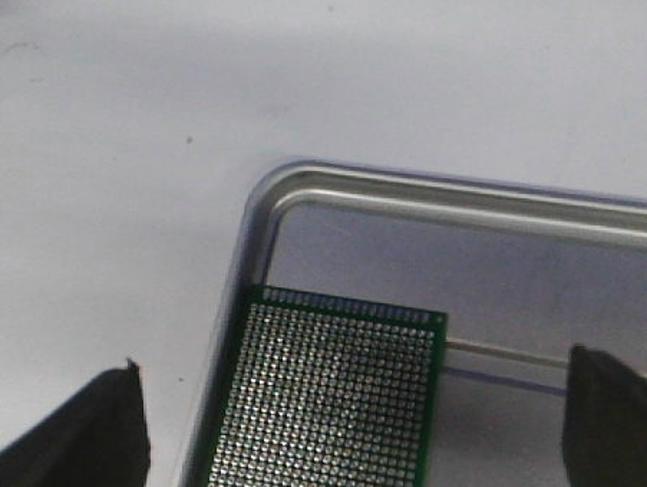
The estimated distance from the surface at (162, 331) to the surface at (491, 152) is 11.9 cm.
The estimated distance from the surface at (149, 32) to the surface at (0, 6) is 6.4 cm.
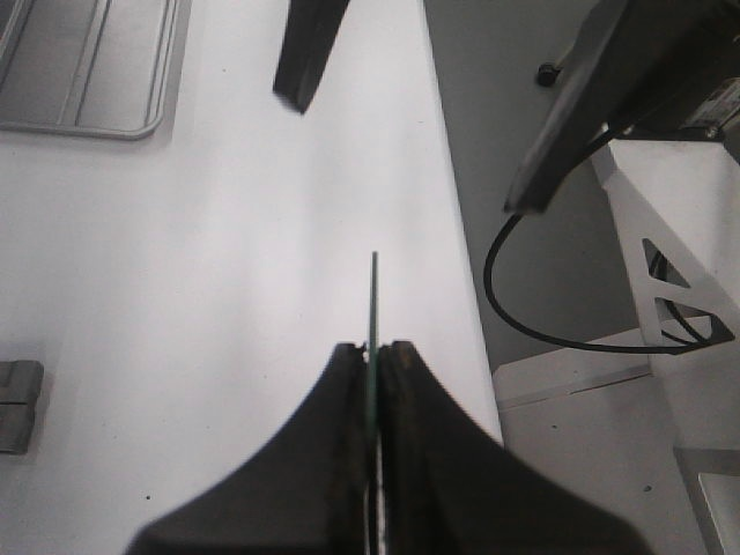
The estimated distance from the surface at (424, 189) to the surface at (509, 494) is 30.1 cm.
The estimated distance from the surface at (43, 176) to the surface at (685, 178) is 41.8 cm.
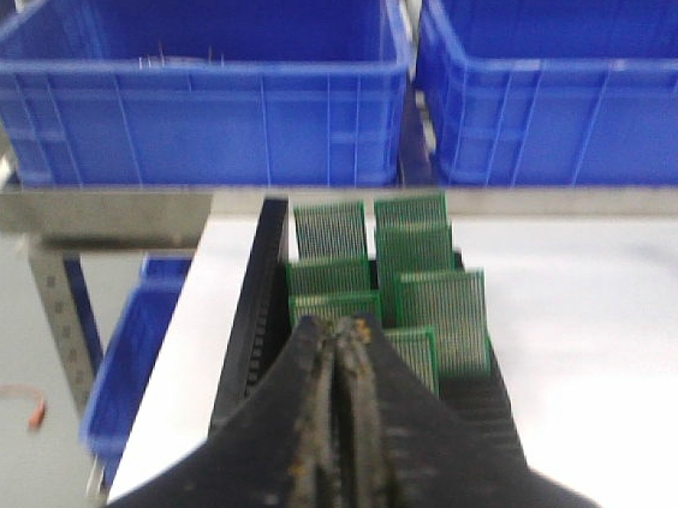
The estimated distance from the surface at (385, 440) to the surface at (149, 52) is 88.2 cm.
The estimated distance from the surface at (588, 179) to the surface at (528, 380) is 28.7 cm.
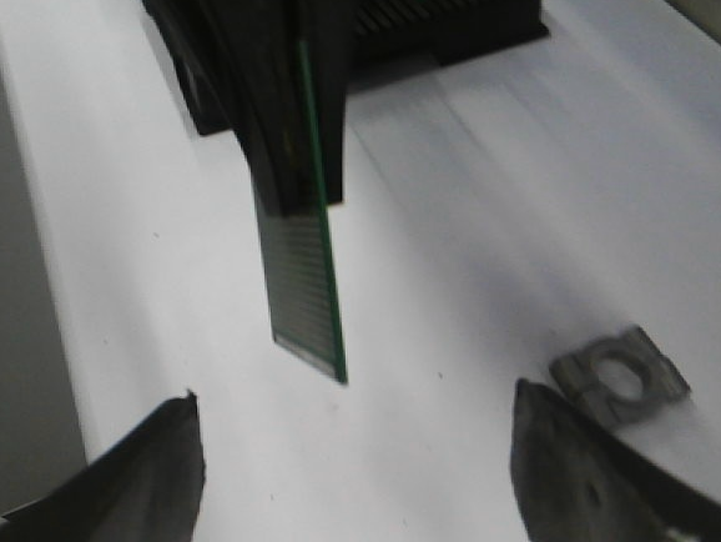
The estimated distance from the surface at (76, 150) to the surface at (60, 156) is 1.0 cm.
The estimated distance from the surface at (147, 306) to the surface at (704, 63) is 42.0 cm.
